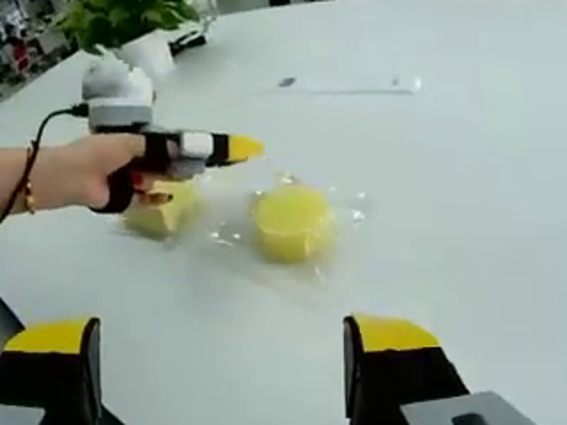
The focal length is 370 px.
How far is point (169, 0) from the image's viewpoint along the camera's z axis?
810 mm

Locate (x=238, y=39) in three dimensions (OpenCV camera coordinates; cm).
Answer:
(-12.1, -49.8, 99.5)

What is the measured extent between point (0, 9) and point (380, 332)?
665.5 cm

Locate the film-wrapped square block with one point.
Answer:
(160, 208)

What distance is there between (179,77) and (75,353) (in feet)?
3.013

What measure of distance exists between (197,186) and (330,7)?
814 mm

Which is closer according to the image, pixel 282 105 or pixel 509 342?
pixel 509 342

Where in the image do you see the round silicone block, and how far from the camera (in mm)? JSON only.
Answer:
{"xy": [291, 220], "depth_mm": 368}

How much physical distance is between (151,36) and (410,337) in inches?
37.52

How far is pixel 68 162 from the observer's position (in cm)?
29.5

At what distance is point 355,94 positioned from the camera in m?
0.590

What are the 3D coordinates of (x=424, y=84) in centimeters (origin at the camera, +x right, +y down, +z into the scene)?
(23.8, -20.0, 56.0)

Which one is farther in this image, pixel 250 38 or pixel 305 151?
pixel 250 38

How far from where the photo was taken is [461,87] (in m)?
0.525

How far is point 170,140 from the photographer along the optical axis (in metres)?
0.349

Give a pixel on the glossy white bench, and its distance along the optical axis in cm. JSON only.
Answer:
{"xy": [502, 146], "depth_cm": 41.2}

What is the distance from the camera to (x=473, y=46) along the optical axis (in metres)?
0.615

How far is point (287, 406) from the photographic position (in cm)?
27.2

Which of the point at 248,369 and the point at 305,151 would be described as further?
the point at 305,151

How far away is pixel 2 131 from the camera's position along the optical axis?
1.056 metres
